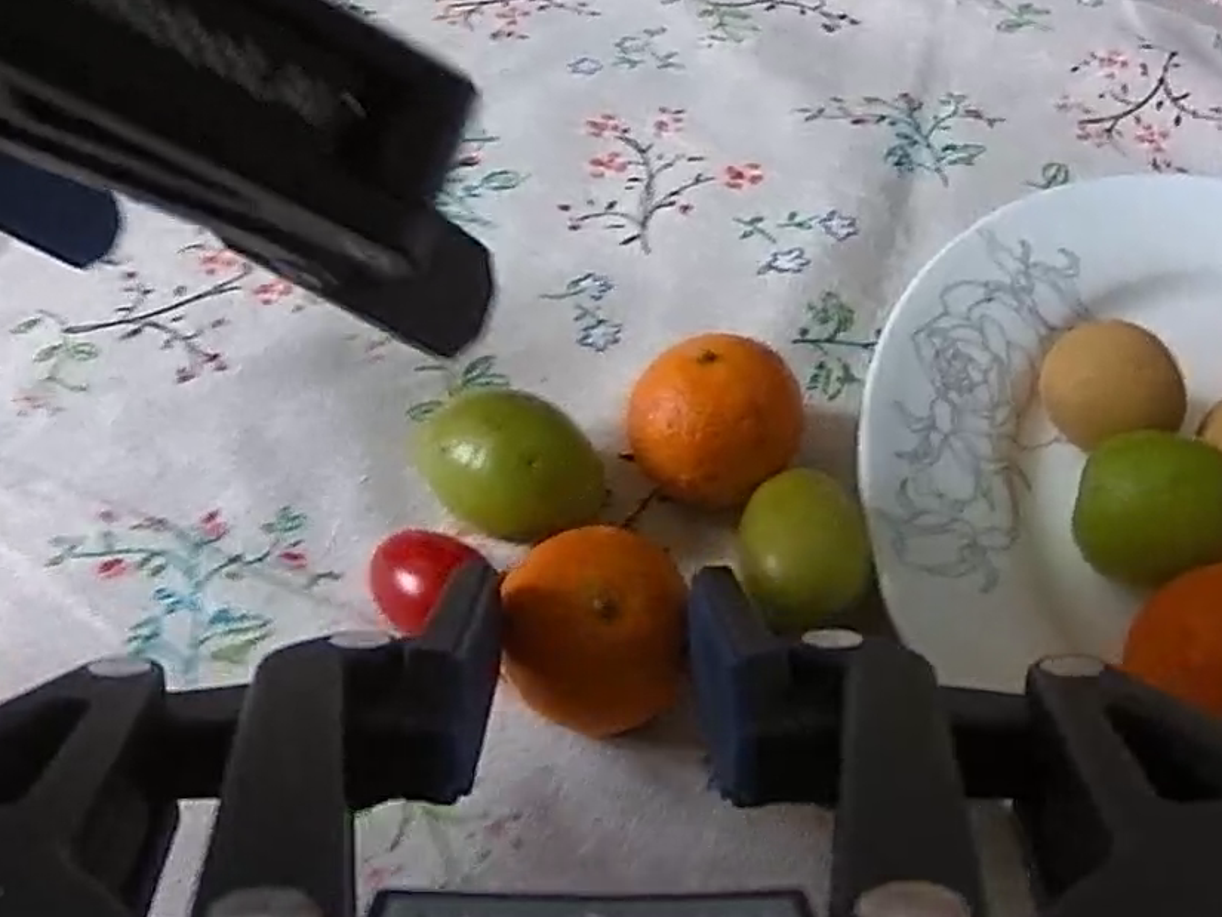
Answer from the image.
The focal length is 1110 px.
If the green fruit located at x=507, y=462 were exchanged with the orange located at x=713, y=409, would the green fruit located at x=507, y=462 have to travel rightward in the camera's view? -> yes
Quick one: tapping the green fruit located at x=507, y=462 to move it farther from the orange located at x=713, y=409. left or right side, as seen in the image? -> right
